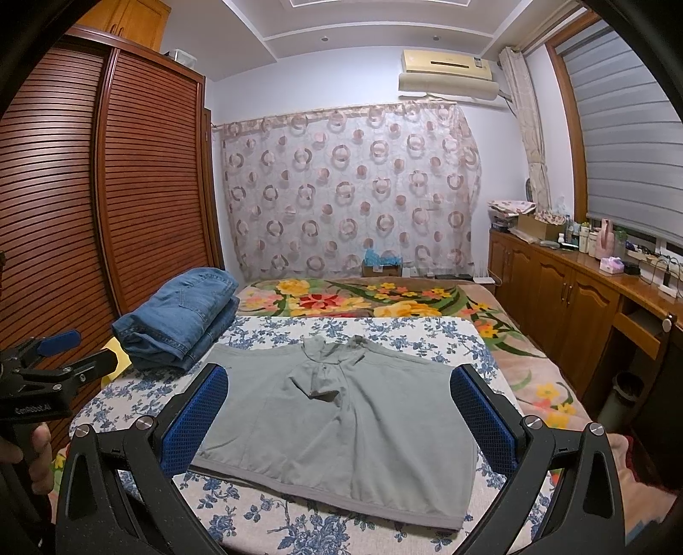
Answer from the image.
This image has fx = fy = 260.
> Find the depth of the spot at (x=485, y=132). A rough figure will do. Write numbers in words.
one hundred eighty-four centimetres
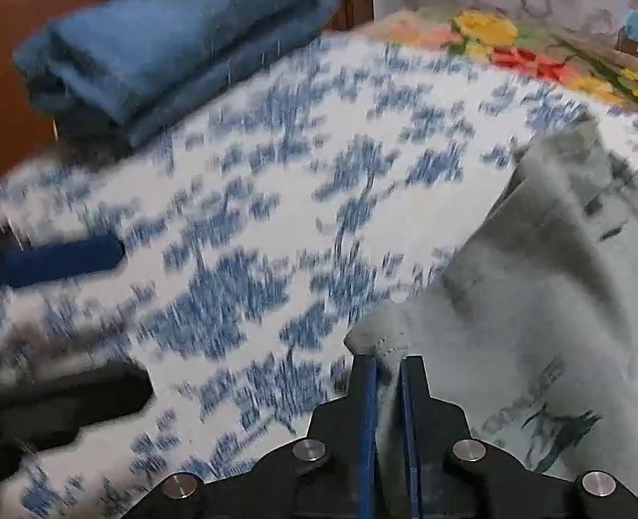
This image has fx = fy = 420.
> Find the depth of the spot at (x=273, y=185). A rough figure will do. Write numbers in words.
twenty-five centimetres
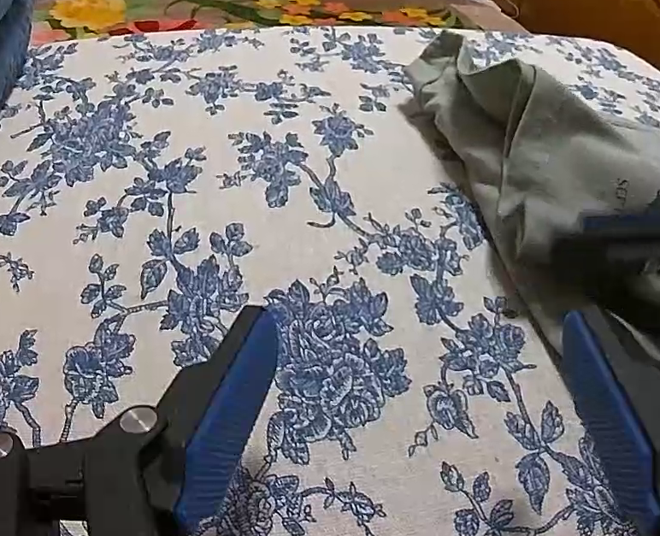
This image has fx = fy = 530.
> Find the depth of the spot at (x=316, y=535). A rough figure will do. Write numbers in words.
thirteen centimetres
